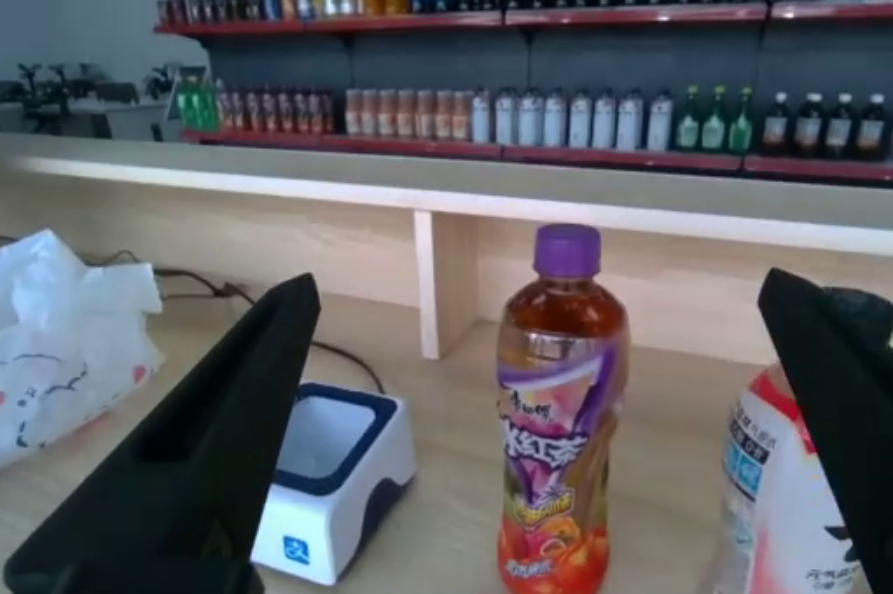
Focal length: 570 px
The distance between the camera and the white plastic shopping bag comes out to 44.6 cm.
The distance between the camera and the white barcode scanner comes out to 34.2 cm.
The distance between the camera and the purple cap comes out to 23.4 cm.
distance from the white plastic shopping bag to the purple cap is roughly 45.3 cm
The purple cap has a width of 2.7 cm.
